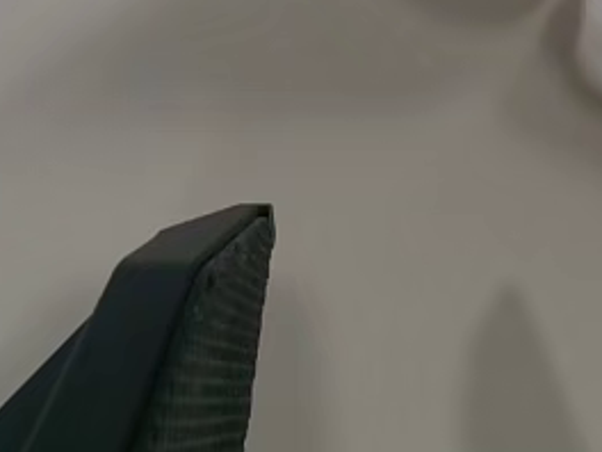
Q: Camera-to-pixel <172, 268> range (cm)? No need to be exact. Leave out the unit.
A: 8
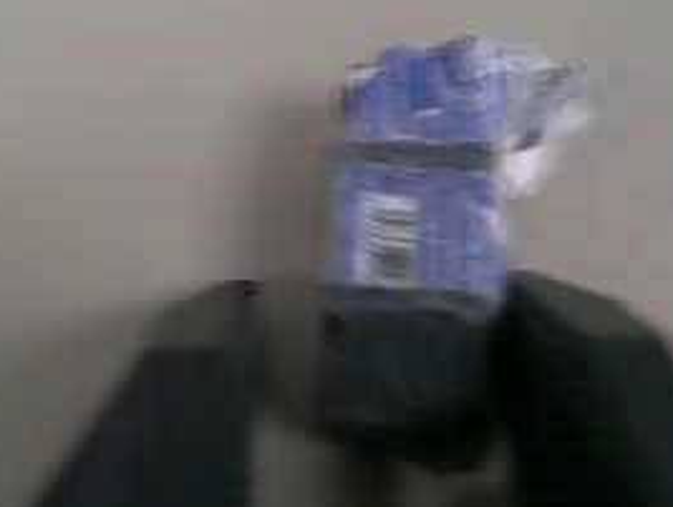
Q: Camera-to-pixel <263, 137> range (cm)? No need to be exact. Leave out the unit.
A: 12
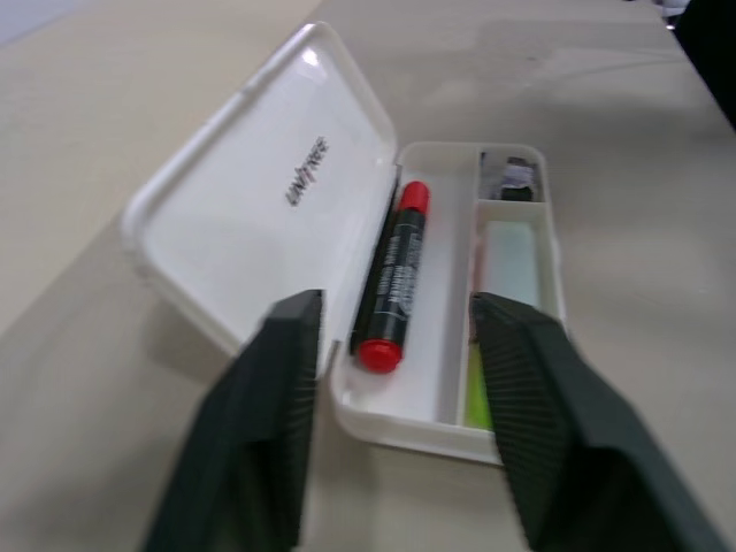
Q: Camera-to-pixel <305, 121> range (cm)? No need to be exact. Leave out the unit.
A: 19
